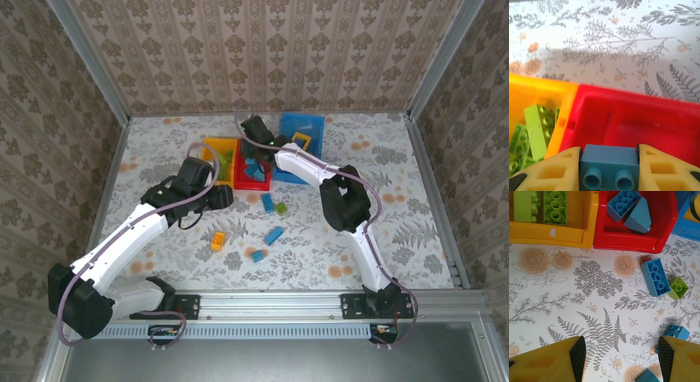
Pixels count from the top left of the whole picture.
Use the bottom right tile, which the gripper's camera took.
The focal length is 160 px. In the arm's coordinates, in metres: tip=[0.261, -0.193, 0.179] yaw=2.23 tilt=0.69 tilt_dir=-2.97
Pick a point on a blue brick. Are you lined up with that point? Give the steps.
Blue brick: at (655, 277)
Where the gripper would land, going straight down: (584, 322)
Gap right in the image ~ 0.119 m
Gap up in the image ~ 0.075 m
Image right, in the arm's axes = (cos(yaw), sin(yaw)) = (cos(2.23), sin(2.23)) = (-0.612, 0.790)
Image up, in the arm's axes = (-sin(yaw), cos(yaw)) = (-0.790, -0.612)
Move = gap right * image right + gap up * image up = 0.119 * (-0.612, 0.790) + 0.075 * (-0.790, -0.612) = (-0.132, 0.048) m
Goal = tip + move = (0.261, -0.193) + (-0.132, 0.048) = (0.129, -0.145) m
Distance to move = sqrt((-0.132)**2 + 0.048**2) = 0.140 m
Lined up (within 0.02 m)? 0.140 >= 0.02, so no
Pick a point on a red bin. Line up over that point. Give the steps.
Red bin: at (629, 240)
Where the gripper would land, going straight down: (584, 322)
Gap right in the image ~ 0.062 m
Gap up in the image ~ 0.127 m
Image right, in the arm's axes = (cos(yaw), sin(yaw)) = (cos(2.23), sin(2.23)) = (-0.612, 0.790)
Image up, in the arm's axes = (-sin(yaw), cos(yaw)) = (-0.790, -0.612)
Move = gap right * image right + gap up * image up = 0.062 * (-0.612, 0.790) + 0.127 * (-0.790, -0.612) = (-0.138, -0.029) m
Goal = tip + move = (0.261, -0.193) + (-0.138, -0.029) = (0.123, -0.222) m
Distance to move = sqrt((-0.138)**2 + (-0.029)**2) = 0.141 m
Lined up before moving (within 0.02 m)? 0.141 >= 0.02, so no
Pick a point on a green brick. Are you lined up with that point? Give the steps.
Green brick: at (678, 287)
Where the gripper would land, going straight down: (584, 322)
Gap right in the image ~ 0.172 m
Gap up in the image ~ 0.059 m
Image right, in the arm's axes = (cos(yaw), sin(yaw)) = (cos(2.23), sin(2.23)) = (-0.612, 0.790)
Image up, in the arm's axes = (-sin(yaw), cos(yaw)) = (-0.790, -0.612)
Move = gap right * image right + gap up * image up = 0.172 * (-0.612, 0.790) + 0.059 * (-0.790, -0.612) = (-0.152, 0.100) m
Goal = tip + move = (0.261, -0.193) + (-0.152, 0.100) = (0.109, -0.093) m
Distance to move = sqrt((-0.152)**2 + 0.100**2) = 0.182 m
Lined up (within 0.02 m)? 0.182 >= 0.02, so no
